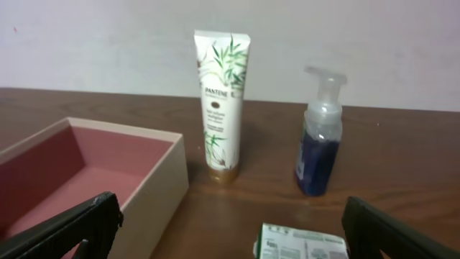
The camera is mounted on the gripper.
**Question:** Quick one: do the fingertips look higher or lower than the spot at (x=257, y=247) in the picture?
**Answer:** higher

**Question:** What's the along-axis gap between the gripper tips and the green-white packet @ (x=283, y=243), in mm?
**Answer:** 96

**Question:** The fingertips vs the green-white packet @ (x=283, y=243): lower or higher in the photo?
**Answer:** higher

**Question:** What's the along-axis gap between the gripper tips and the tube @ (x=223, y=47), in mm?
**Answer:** 213

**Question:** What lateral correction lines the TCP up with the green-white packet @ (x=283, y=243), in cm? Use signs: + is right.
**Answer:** +5.7

